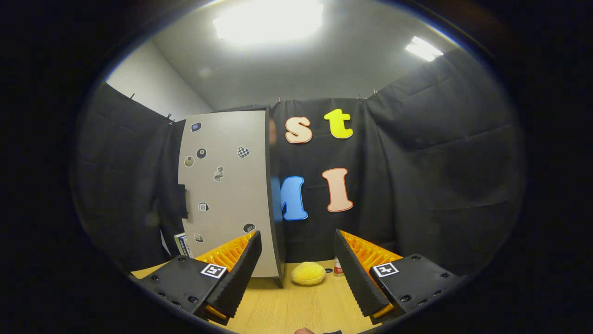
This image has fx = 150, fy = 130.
Prompt: Is pixel <307, 198> at less than 200 centimeters from the camera? (Y/N)
Response: Y

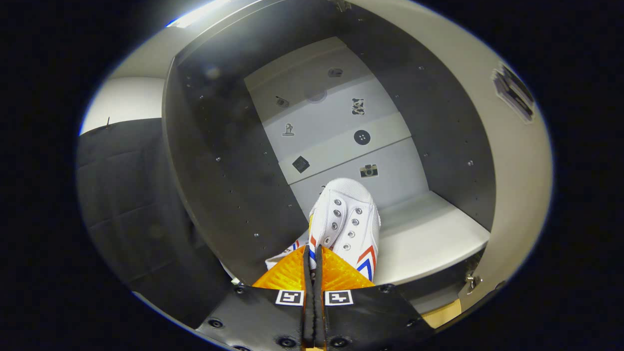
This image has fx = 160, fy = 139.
Prompt: Is pixel <289, 162> at less than 20 centimeters from the camera? (Y/N)
Response: N

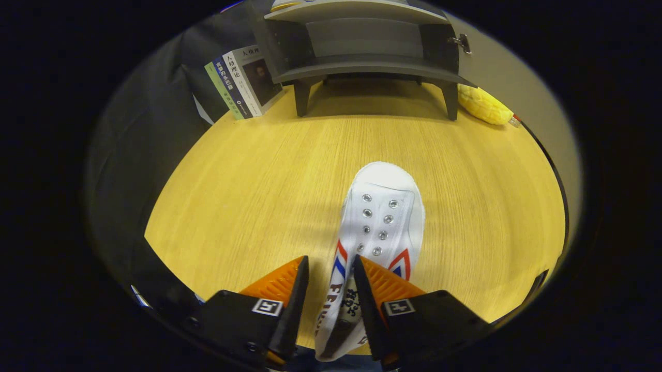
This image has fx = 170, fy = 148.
Prompt: Is pixel <359, 199> at less than 40 centimeters from the camera? (Y/N)
Response: Y

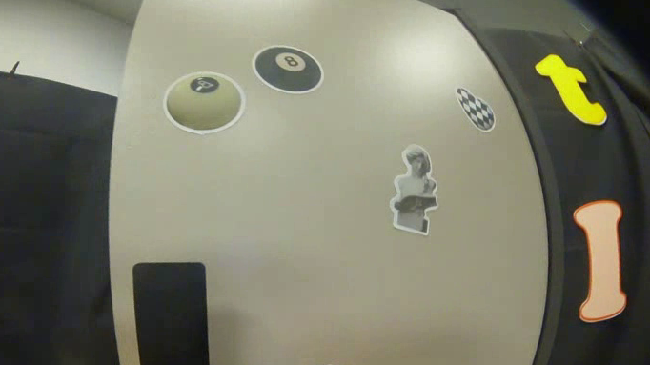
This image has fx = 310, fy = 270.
Prompt: Is the shoe cabinet door at pixel <328, 216> at less than 30 centimeters from the camera? (Y/N)
Response: Y

